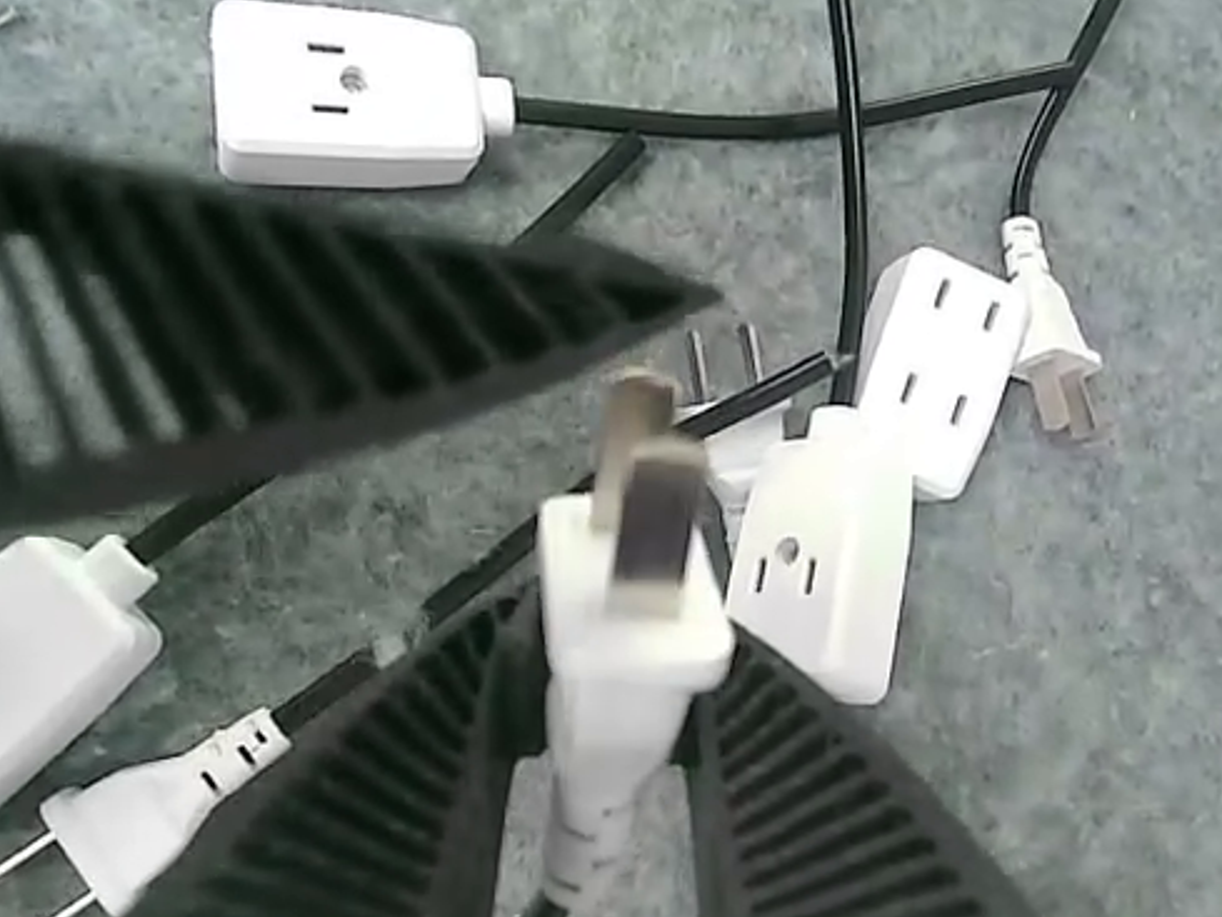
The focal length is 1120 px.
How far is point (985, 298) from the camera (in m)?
0.243
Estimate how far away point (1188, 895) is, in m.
0.245
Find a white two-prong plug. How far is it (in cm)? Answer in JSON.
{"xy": [633, 615], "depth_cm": 10.3}
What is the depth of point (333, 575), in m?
0.219
